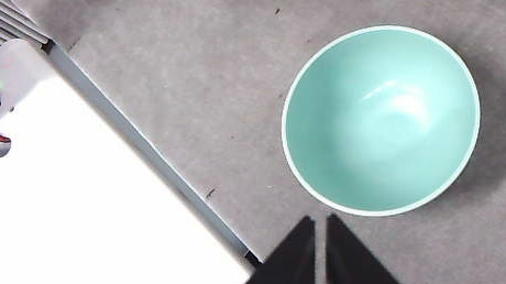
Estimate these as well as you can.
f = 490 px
Do you know how wide the teal bowl at pixel <381, 113> is? A rough figure will do.
=> 13 cm.
Please report the distance between the lens and the teal bowl at pixel <381, 113>. A rough figure will do.
=> 35 cm.
